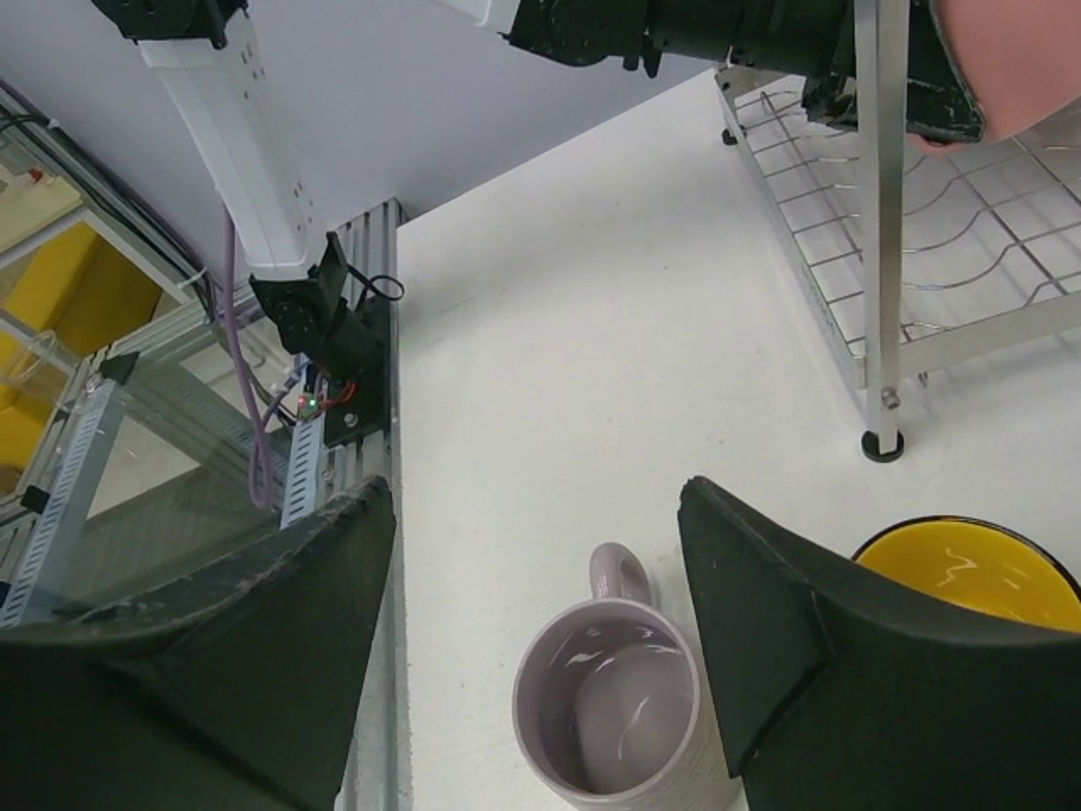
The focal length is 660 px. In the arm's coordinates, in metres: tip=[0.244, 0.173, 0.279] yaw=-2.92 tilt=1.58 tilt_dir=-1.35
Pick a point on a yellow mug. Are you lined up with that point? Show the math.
Yellow mug: pixel (973, 565)
Where the gripper would land if it went straight down: (746, 747)
Gap right in the image ≈ 0.120 m
Gap up in the image ≈ 0.052 m
Image right, in the arm's axes = (cos(yaw), sin(yaw)) = (cos(-2.92), sin(-2.92)) = (-0.976, -0.220)
Image up, in the arm's axes = (-sin(yaw), cos(yaw)) = (0.220, -0.976)
Move = gap right × image right + gap up × image up = 0.120 × (-0.976, -0.220) + 0.052 × (0.220, -0.976) = (-0.106, -0.077) m
New position = tip + move = (0.244, 0.173) + (-0.106, -0.077) = (0.138, 0.096) m
Distance to move = √((-0.106)² + (-0.077)²) = 0.131 m
Lined up (within 0.02 m)? 0.131 ≥ 0.02, so no
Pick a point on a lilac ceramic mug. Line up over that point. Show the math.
Lilac ceramic mug: pixel (613, 708)
Where the gripper would land if it went straight down: (746, 747)
Gap right in the image ≈ -0.068 m
Gap up in the image ≈ 0.025 m
Image right, in the arm's axes = (cos(yaw), sin(yaw)) = (cos(-2.92), sin(-2.92)) = (-0.976, -0.220)
Image up, in the arm's axes = (-sin(yaw), cos(yaw)) = (0.220, -0.976)
Move = gap right × image right + gap up × image up = -0.068 × (-0.976, -0.220) + 0.025 × (0.220, -0.976) = (0.072, -0.009) m
New position = tip + move = (0.244, 0.173) + (0.072, -0.009) = (0.316, 0.164) m
Distance to move = √(0.072² + (-0.009)²) = 0.073 m
Lined up already (within 0.02 m)? 0.073 ≥ 0.02, so no
